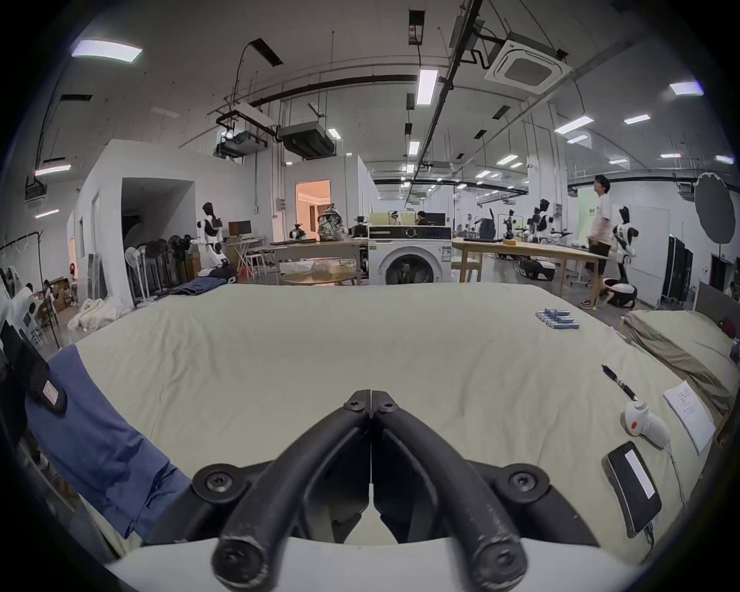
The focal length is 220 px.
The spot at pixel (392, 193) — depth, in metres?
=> Around 8.004 m.
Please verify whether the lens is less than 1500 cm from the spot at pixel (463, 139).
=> Yes
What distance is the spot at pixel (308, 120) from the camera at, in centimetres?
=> Around 600.4 cm.
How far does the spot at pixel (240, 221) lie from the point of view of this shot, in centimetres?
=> About 496.1 cm from the camera.
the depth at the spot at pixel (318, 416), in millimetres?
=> It's 309 mm away.
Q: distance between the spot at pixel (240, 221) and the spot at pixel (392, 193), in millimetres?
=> Best guess: 5667 mm.
